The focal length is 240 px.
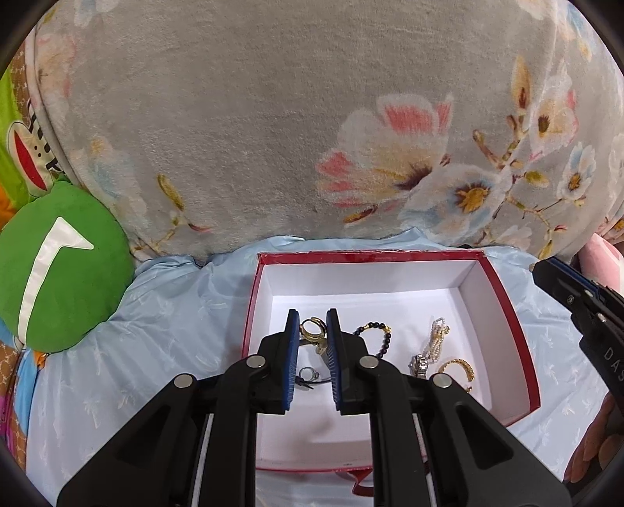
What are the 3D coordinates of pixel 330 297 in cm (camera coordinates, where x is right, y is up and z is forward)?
(2.8, -6.6, 35.5)

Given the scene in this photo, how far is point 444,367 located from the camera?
0.262 meters

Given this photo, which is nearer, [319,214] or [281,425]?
[281,425]

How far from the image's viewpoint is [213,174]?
292 millimetres

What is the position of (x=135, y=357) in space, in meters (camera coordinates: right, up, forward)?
(-0.269, -0.159, 0.266)

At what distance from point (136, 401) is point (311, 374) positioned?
0.252 m

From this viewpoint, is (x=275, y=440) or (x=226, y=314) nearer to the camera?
(x=275, y=440)

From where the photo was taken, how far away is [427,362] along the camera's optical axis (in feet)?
0.889

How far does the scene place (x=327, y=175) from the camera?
0.306m

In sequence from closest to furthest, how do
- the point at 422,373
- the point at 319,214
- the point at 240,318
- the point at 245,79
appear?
1. the point at 245,79
2. the point at 422,373
3. the point at 240,318
4. the point at 319,214

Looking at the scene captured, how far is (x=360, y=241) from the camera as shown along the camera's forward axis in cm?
40.4

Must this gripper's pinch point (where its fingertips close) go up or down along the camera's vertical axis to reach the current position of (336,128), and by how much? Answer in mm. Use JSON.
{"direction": "up", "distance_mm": 180}

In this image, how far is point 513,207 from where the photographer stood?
1.121 feet

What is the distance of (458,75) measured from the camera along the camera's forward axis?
0.595 feet

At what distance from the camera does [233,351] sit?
0.294 metres

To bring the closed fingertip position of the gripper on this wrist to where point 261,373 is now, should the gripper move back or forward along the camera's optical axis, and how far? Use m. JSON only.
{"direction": "back", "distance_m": 0.059}

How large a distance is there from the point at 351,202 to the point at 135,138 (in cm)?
32.5

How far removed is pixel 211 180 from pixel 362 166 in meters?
0.205

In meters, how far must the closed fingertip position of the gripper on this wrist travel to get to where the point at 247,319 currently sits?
0.127

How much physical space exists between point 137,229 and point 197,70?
30.9 centimetres

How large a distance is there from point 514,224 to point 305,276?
45.0 centimetres

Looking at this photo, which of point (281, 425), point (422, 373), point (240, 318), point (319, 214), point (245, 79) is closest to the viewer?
point (245, 79)

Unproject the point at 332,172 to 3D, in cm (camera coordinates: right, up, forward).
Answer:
(2.7, 10.5, 30.2)

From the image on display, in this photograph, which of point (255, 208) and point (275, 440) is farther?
point (255, 208)

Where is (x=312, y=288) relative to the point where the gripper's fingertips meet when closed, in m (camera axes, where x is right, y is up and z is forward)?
(0.001, -0.017, 0.216)

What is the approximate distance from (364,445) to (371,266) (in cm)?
23.1

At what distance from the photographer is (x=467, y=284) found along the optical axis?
33.1 cm
